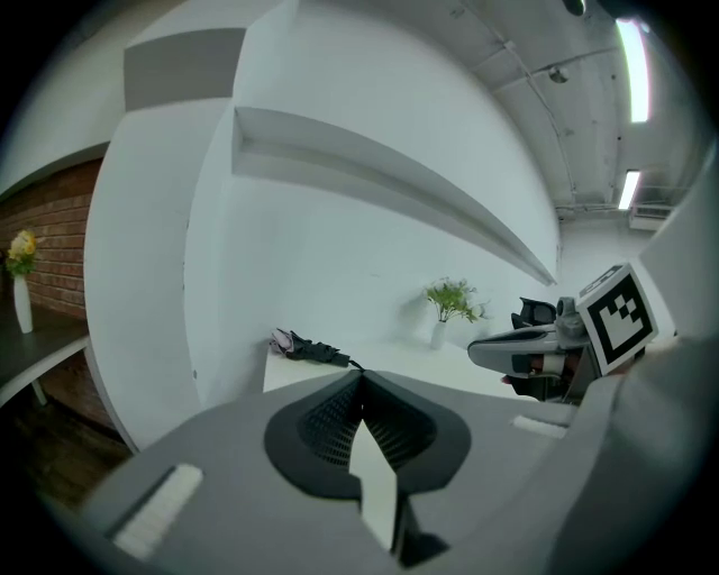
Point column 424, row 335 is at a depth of 83.5 centimetres.
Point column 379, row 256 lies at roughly 66.9 centimetres from the camera.
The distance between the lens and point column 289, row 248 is 53.0 centimetres.
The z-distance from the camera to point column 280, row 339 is 46.8 centimetres.
